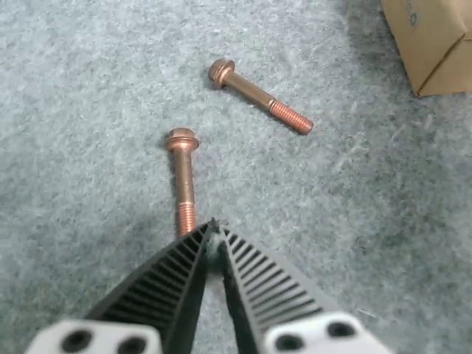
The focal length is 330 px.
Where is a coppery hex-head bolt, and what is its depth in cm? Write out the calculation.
Location: (222, 73)
Edges: (212, 64), (301, 133)
Size in pixels = sqrt((301 - 212)^2 + (133 - 64)^2) = 113 px
Physical size: about 7.3 cm
Distance = focal length * physical size / size in pixels = 330 * 7.3 / 113 = 21.3 cm
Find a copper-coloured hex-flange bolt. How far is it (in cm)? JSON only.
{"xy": [182, 141], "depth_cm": 20.0}
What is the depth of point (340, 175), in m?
0.195
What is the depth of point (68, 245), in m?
0.191
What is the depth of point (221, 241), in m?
0.116
